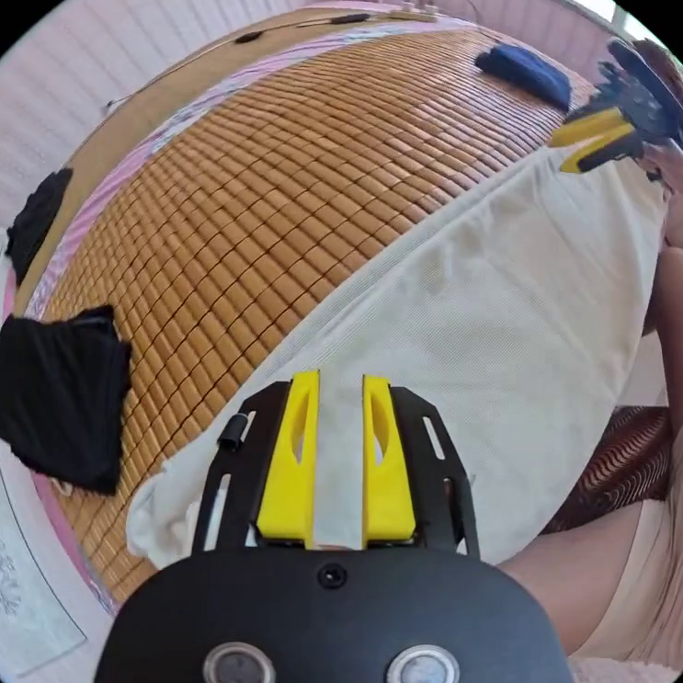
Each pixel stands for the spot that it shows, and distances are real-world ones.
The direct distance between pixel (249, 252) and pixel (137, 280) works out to 0.231 m.
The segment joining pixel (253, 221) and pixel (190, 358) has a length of 0.219 m.
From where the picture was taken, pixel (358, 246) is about 0.326 m away.
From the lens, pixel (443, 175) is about 0.343 m away.
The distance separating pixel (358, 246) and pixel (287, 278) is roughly 0.099 m.
